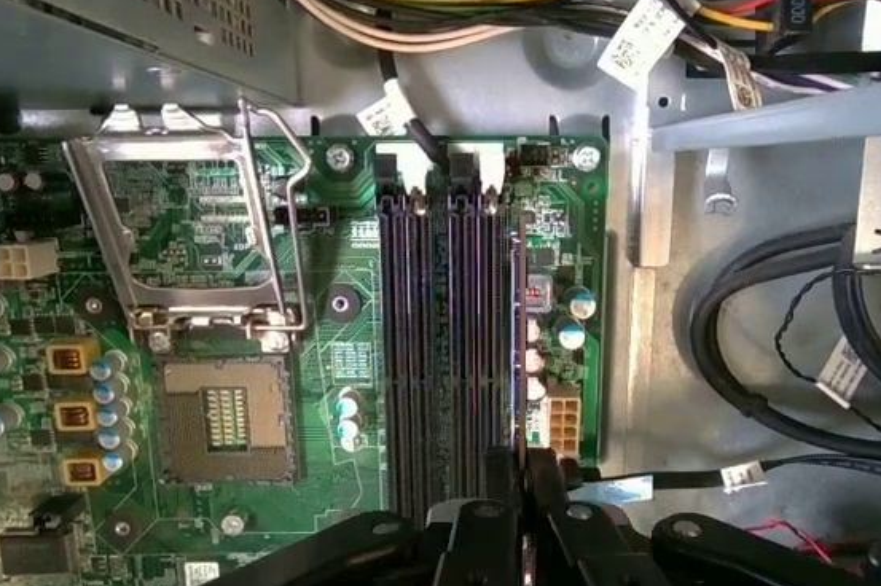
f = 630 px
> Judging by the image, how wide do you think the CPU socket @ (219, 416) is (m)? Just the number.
0.042
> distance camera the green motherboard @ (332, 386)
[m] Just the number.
0.199
